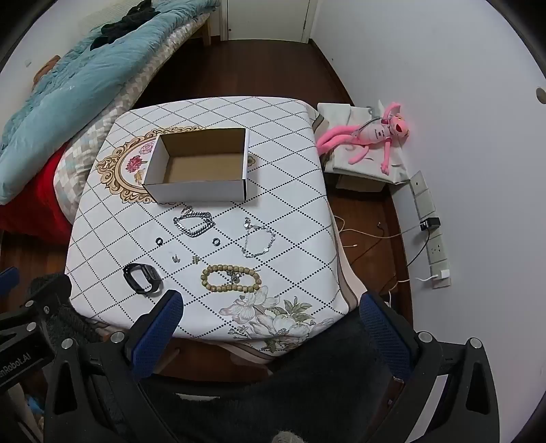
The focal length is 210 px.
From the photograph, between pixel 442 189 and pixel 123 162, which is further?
pixel 442 189

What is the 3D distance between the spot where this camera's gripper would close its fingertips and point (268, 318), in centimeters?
20.9

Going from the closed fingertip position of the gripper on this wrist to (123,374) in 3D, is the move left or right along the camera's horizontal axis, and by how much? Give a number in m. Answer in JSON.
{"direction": "left", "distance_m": 0.050}

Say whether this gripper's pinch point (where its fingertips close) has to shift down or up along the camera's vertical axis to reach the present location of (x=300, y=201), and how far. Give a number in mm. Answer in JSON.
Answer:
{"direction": "up", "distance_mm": 91}

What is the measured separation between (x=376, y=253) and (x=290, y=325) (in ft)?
2.210

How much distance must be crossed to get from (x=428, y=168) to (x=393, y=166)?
0.174 m

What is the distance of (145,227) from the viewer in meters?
0.343

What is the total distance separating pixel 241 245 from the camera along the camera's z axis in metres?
0.349

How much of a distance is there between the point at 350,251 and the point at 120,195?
0.809m

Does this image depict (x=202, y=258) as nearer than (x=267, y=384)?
No

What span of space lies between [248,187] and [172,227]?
158 millimetres

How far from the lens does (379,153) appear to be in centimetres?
77.1

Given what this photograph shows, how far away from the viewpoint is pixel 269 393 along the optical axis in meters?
0.231

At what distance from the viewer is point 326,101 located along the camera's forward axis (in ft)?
3.851

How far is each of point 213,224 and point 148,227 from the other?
0.420 feet

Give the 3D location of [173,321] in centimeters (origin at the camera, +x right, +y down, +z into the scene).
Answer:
(-5.1, 4.6, 9.3)

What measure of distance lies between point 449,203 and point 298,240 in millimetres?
569

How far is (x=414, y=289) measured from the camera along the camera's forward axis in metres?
0.683

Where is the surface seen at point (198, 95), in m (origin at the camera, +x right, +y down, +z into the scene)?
(-0.472, -0.878, 1.094)

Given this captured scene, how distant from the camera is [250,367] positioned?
63.5 cm

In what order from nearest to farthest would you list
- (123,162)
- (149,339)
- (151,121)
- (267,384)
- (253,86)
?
(149,339) → (267,384) → (123,162) → (151,121) → (253,86)

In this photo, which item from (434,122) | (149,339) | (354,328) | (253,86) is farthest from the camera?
(253,86)

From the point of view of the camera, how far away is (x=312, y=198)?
0.386 m

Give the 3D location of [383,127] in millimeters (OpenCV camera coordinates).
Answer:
(456, -424, 694)

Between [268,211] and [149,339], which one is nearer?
[149,339]

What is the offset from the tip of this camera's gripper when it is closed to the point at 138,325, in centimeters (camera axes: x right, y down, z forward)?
(-5.8, 0.4, -5.9)

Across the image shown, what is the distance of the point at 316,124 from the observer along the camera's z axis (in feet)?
1.819
